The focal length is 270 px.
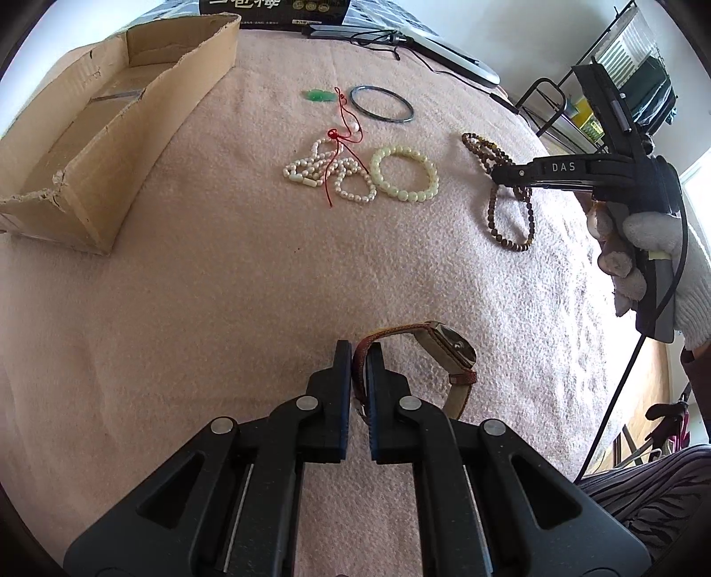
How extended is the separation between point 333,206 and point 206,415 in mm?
139

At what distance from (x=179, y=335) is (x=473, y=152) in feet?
0.983

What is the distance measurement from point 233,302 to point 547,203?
0.359 m

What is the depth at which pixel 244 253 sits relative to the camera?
139 millimetres

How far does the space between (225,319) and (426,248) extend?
0.427 feet

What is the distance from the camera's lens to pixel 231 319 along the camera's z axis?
4.91 inches

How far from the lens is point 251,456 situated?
0.211 feet

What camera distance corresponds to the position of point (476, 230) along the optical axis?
0.203m

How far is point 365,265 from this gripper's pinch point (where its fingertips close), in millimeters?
52

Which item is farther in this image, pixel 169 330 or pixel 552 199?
pixel 552 199

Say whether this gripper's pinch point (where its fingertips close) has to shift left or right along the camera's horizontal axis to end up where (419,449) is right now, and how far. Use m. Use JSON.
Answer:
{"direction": "right", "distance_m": 0.018}

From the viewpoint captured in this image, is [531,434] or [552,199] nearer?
[531,434]

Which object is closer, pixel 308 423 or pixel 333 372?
pixel 308 423

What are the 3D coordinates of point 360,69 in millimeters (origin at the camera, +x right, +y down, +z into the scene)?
(5, -261, 268)

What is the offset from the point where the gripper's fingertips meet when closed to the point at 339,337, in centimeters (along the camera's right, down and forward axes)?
(-0.8, -0.5, 0.8)

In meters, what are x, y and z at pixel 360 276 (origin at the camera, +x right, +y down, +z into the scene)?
(0.002, -0.002, 0.155)

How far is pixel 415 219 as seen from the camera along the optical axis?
18.5 cm

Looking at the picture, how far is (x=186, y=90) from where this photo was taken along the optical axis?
134 mm

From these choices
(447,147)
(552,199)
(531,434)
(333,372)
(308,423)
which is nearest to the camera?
(308,423)

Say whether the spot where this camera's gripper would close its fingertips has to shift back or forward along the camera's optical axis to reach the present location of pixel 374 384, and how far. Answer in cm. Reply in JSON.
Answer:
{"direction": "back", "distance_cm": 4.0}

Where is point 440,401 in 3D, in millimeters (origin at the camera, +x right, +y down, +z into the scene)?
(48, 69, 140)

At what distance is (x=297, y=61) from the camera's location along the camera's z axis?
0.788ft

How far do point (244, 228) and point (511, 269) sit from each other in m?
0.201

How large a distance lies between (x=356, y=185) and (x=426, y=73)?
0.319m

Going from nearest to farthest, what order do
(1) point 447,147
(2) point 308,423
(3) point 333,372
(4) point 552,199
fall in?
1. (2) point 308,423
2. (3) point 333,372
3. (1) point 447,147
4. (4) point 552,199

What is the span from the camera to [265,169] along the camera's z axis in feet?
0.537

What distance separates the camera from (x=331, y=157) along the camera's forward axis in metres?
0.184
